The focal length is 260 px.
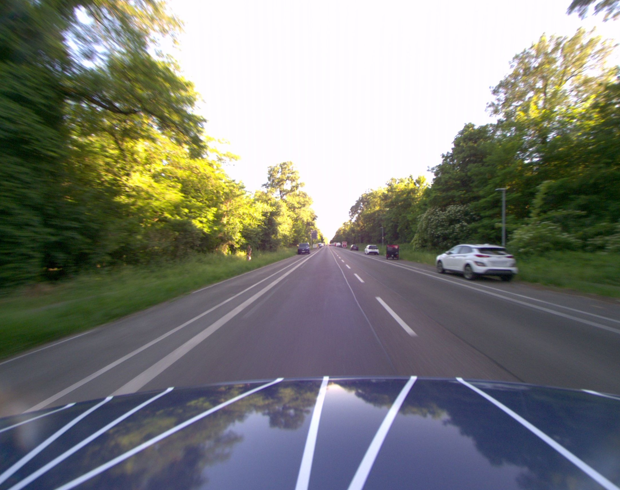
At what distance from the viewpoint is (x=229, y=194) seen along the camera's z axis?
29.3 m

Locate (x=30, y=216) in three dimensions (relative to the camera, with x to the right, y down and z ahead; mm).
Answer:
(-9635, -987, 9669)

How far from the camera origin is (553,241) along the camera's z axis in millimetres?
17033

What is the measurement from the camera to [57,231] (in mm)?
10918

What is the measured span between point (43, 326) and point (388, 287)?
359 inches

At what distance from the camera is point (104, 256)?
12.2 metres

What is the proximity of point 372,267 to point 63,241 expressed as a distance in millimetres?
15617

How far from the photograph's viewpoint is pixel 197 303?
8.40 metres

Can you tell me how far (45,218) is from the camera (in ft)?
38.4

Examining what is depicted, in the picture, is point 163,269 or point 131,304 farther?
point 163,269

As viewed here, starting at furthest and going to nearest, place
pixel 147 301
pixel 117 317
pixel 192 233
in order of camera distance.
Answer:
pixel 192 233 > pixel 147 301 > pixel 117 317

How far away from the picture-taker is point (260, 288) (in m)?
10.5

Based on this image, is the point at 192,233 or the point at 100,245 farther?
the point at 192,233

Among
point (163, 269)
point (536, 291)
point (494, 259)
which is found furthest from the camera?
point (163, 269)

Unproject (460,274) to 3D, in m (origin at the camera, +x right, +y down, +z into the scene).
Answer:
(6.65, 1.30, 10.93)

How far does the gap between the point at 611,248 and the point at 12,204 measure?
2608 centimetres

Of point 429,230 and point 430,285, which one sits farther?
point 429,230

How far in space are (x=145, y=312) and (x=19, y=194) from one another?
6003 millimetres

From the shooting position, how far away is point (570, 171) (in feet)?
71.9

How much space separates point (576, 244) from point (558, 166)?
10241mm

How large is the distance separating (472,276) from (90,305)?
12942 mm

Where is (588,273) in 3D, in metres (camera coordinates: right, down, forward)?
(12.55, 1.27, 10.82)

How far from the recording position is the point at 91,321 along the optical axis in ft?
20.7
